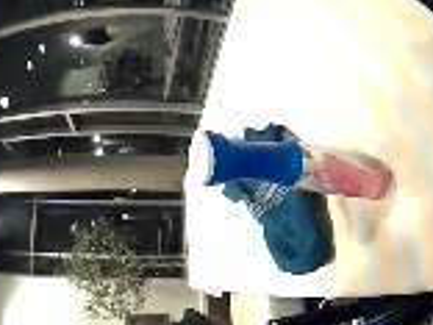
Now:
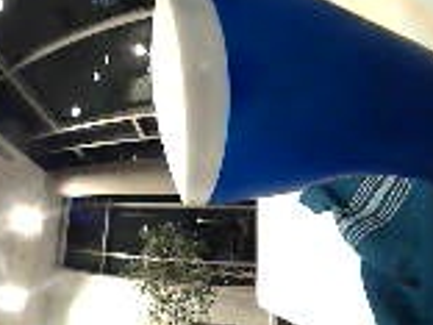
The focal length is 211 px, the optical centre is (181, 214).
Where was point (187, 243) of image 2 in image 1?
[119, 237]
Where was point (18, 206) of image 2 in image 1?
out of view
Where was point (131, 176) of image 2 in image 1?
[60, 172]
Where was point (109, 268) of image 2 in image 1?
[41, 268]
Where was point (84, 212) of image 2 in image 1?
[11, 210]
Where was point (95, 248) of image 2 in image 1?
[24, 248]
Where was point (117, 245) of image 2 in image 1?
[46, 244]
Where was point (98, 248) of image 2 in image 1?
[27, 248]
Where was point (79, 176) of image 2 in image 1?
[5, 171]
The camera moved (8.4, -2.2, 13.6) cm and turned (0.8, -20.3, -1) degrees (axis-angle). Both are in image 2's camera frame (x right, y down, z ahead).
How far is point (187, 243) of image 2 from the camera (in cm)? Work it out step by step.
In image 1: (119, 237)
Lens distortion: small
Without the rotation = (119, 237) rotated by (-0.8, 20.3, 1) degrees = (195, 239)
Disparity in x = 195 - 187 = 8 px, too small to triangulate
Estimated depth ≈ 230.0 cm
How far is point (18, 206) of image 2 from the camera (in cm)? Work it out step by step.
In image 1: out of view, so can't triangulate
Estimated depth ≈ 277.2 cm
